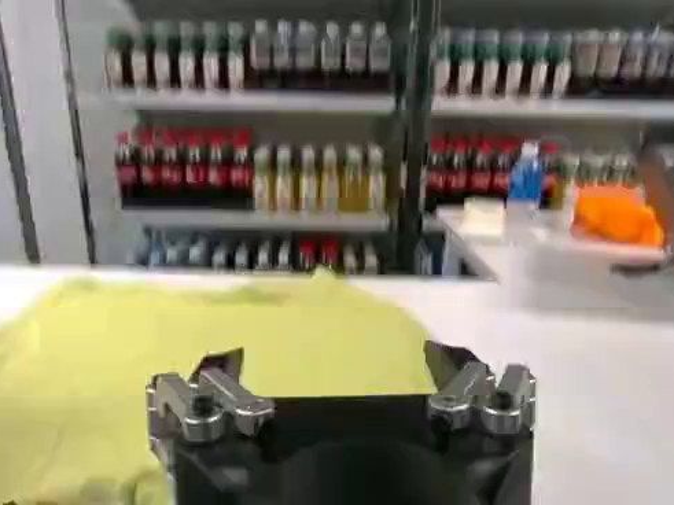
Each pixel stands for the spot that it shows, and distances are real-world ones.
**Length of the straight line joining the spot at pixel (x=2, y=251) and the spot at pixel (x=288, y=62)? No need to be exact.**
1.8 metres.

**distance from camera to the spot at pixel (x=288, y=62)? No need to be exact.**
1.3 metres.

**Determine whether the spot at pixel (x=102, y=400) or the spot at pixel (x=2, y=251) is closer to the camera.**
The spot at pixel (x=102, y=400).

**Measure how far the spot at pixel (x=77, y=221) and the spot at pixel (x=347, y=373) are from each other. No need to be exact.**
2.1 metres.

**The spot at pixel (x=77, y=221) or the spot at pixel (x=284, y=76), which one's closer?**
The spot at pixel (x=284, y=76).

**What is the direct line distance between the spot at pixel (x=78, y=229) and the spot at pixel (x=102, y=400)? No need to be exact.**
2.0 metres.

